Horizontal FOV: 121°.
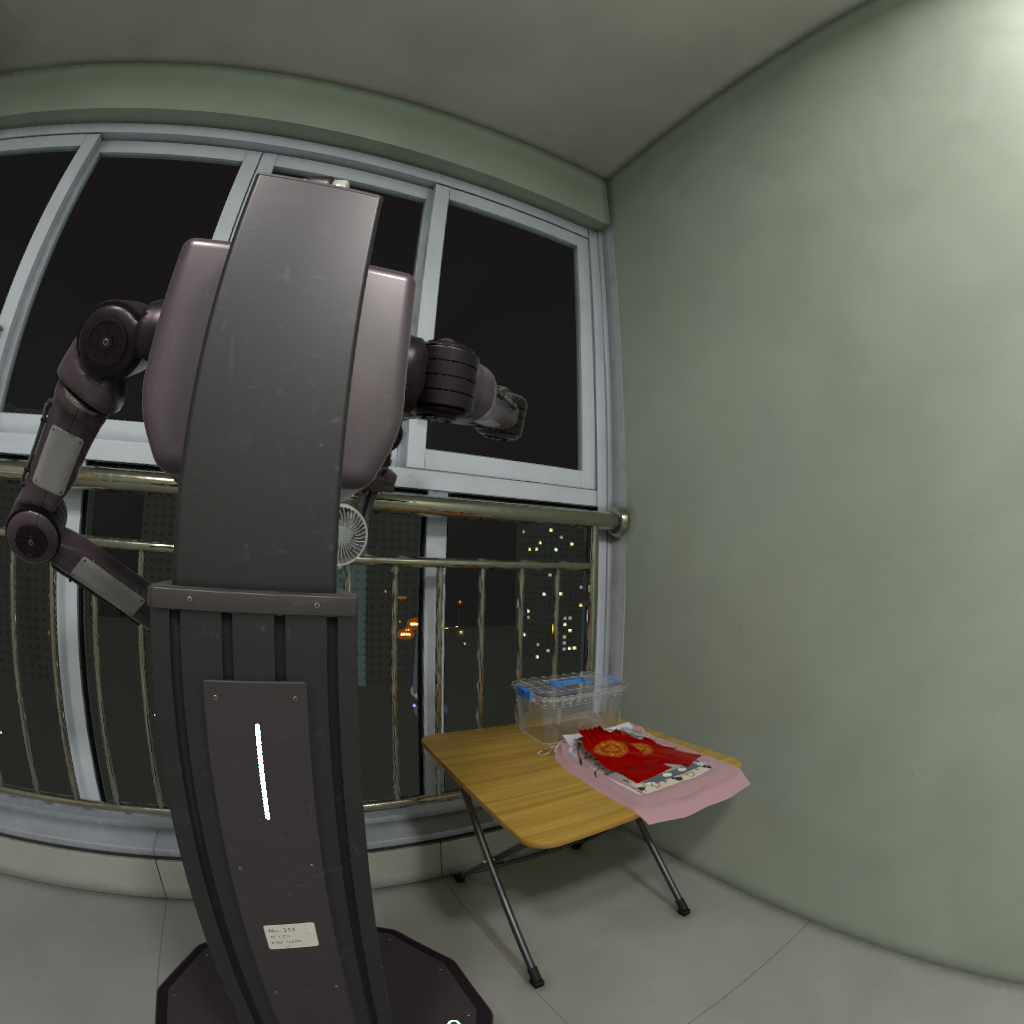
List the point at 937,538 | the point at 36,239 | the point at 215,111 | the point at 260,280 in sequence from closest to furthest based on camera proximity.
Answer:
the point at 260,280 < the point at 937,538 < the point at 36,239 < the point at 215,111

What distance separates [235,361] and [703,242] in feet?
4.90

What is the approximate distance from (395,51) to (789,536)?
1.94 metres

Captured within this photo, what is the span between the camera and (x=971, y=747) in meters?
0.57

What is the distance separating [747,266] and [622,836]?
186.0 cm

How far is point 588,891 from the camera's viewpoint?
1.06 m

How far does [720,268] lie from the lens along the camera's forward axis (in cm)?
125.6

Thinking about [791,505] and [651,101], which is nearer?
[791,505]

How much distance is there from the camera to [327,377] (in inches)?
14.31

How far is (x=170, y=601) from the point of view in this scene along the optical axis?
0.28m

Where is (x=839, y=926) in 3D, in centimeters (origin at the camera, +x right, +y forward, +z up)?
(81.0, 67.8, -102.6)

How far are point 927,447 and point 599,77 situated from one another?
5.139ft

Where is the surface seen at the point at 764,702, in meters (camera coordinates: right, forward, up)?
(0.646, 1.055, -0.487)

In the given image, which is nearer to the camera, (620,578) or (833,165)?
(833,165)

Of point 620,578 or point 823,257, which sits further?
point 620,578

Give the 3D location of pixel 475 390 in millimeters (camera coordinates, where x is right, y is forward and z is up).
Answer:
(-51, 661, 170)

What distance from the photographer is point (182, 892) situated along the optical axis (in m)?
0.77

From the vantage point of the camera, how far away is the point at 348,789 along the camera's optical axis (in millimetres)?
325

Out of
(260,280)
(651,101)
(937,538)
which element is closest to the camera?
(260,280)

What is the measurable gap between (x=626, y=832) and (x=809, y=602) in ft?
3.39

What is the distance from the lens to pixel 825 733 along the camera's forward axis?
88.7 centimetres

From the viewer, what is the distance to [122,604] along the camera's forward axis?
1.889 feet

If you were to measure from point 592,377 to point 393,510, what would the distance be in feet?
2.97
